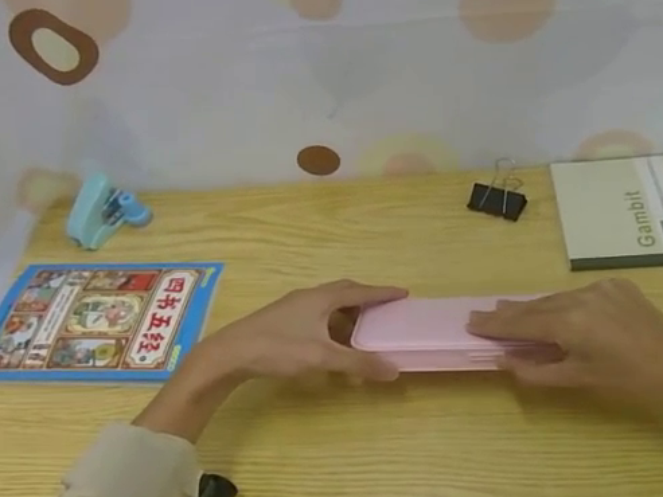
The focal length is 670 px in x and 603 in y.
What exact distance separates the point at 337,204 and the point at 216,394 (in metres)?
0.291

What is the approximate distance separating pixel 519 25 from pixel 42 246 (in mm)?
521

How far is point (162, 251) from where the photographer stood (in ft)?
2.285

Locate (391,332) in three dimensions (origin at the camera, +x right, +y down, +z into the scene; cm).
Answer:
(4.6, 7.2, 50.5)

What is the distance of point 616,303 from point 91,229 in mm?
517

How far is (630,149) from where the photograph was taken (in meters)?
0.629

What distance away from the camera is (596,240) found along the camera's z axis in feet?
1.887

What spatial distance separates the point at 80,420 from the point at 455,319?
0.331m

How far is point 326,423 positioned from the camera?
52.1 centimetres

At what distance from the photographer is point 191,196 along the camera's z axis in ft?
2.447

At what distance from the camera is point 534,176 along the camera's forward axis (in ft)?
2.121

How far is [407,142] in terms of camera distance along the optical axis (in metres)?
0.656

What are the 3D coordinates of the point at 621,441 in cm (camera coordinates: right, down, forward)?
(21.1, 15.6, 46.0)

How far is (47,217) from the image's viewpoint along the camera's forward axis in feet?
2.426

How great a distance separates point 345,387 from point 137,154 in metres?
0.354

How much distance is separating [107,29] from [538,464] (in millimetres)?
512

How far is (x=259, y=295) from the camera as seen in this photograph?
2.048ft

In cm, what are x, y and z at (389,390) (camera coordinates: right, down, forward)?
(4.7, 12.7, 52.7)
